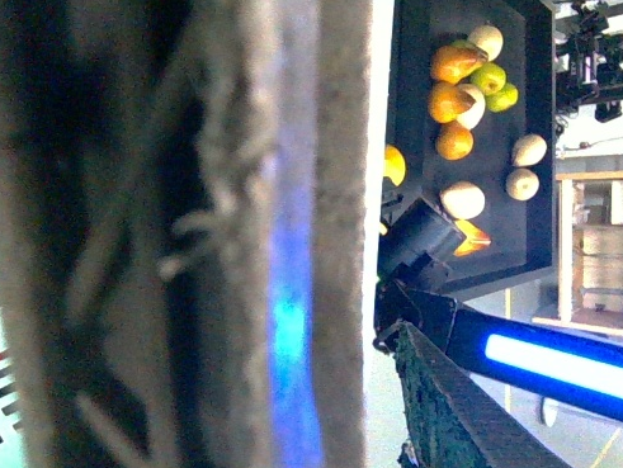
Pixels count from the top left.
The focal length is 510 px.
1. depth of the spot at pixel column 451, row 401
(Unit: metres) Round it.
0.08 metres
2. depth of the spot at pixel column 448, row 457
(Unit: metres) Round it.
0.08 metres
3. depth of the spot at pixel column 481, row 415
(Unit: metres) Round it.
0.08 metres
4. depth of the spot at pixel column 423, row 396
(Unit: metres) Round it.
0.08 metres
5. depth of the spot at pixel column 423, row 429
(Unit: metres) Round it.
0.09 metres
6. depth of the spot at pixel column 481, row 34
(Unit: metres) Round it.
1.06 metres
